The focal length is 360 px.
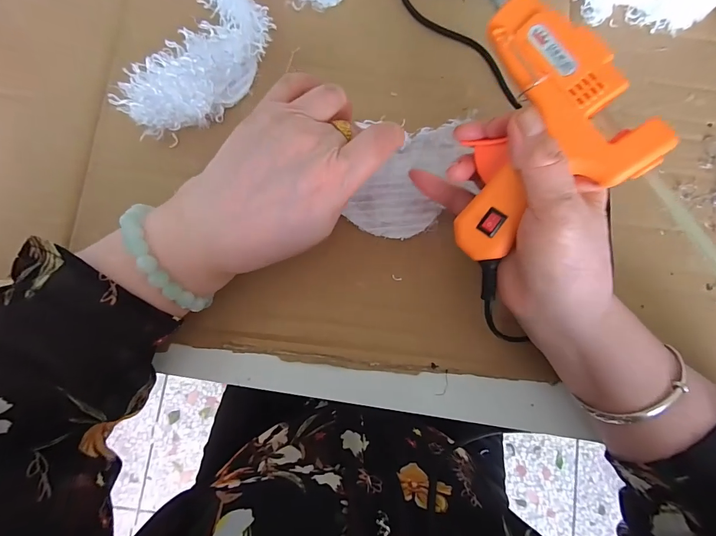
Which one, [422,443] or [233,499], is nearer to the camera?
[233,499]

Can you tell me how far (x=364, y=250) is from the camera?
25.4cm

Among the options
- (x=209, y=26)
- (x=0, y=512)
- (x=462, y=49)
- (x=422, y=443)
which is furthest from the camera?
(x=422, y=443)

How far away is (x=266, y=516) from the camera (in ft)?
0.66

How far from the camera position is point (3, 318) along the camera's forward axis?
178 millimetres

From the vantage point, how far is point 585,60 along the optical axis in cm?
17.3

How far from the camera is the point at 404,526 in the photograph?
236 millimetres

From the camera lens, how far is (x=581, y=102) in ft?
0.58

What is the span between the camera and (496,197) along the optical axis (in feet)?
0.66

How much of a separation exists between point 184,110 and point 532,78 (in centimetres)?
22.1

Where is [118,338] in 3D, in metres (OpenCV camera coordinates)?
(-0.130, 0.038, 0.197)

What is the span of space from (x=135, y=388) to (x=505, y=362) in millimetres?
237

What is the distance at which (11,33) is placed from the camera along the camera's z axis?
0.26 meters

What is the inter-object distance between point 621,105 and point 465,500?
0.32 m

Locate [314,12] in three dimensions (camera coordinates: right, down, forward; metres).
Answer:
(-0.034, -0.199, 0.273)

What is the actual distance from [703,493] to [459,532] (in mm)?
136

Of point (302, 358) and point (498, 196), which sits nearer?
point (498, 196)

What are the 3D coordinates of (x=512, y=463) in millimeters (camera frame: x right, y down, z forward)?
(436, 548, 1022)

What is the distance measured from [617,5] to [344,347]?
356 millimetres

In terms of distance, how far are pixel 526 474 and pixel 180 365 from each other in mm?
1095

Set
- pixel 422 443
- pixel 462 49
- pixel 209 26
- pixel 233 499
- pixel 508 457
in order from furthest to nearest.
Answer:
pixel 508 457, pixel 422 443, pixel 462 49, pixel 209 26, pixel 233 499

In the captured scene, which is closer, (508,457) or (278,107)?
(278,107)

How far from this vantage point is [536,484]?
1012mm
